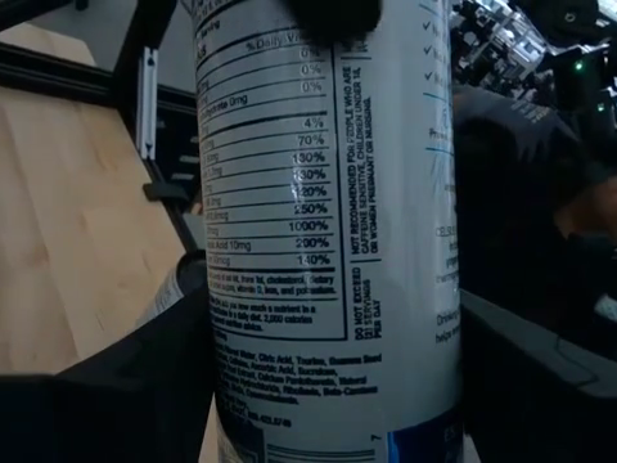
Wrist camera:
How far is pixel <4, 387> located from pixel <346, 436>? I need it in m. Roughly is fine.
Answer: about 0.05m
Would pixel <4, 387> be farther from the viewpoint than pixel <346, 436>?
Answer: no
From this vantage point, how far off is pixel <70, 247>? I need it in m. Roughly is fine.
Answer: about 0.41m
Tell me the distance from the viewpoint to pixel <230, 291>. I need it in m. Roughly is fine.
Answer: about 0.08m
Estimate the real-world distance between pixel <70, 247> and pixel <12, 94>. I need it in m. Roughly is fine.
Answer: about 0.25m
Along the viewing direction, how far away is pixel <12, 94>? I need it in m. Roughly is fine.
Answer: about 0.52m
Give the depth of pixel <283, 392> relative to the camera. I need it in m. Roughly is fine.
Answer: about 0.07m
